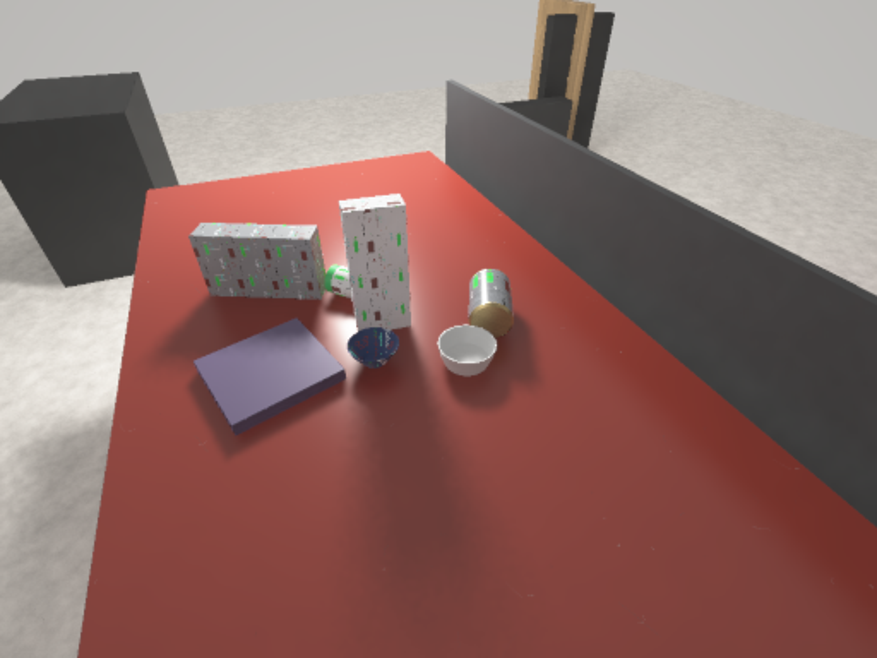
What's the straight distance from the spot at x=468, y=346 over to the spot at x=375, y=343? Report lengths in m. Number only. 0.151
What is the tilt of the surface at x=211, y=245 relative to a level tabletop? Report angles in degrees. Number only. 88
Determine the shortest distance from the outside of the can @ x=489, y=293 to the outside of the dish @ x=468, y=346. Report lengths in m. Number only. 0.009
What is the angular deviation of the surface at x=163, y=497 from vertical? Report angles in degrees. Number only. 90
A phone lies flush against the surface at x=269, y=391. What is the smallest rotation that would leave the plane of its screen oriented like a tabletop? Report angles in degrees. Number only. 0
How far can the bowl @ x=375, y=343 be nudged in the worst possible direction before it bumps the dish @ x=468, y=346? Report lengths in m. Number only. 0.060
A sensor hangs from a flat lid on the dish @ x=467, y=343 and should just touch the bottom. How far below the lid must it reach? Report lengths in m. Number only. 0.031
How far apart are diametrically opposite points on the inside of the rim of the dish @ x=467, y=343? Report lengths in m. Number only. 0.087
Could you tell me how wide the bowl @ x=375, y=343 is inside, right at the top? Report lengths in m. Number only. 0.078
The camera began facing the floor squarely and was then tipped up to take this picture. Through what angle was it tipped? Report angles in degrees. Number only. 51
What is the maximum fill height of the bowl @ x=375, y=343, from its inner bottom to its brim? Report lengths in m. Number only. 0.035
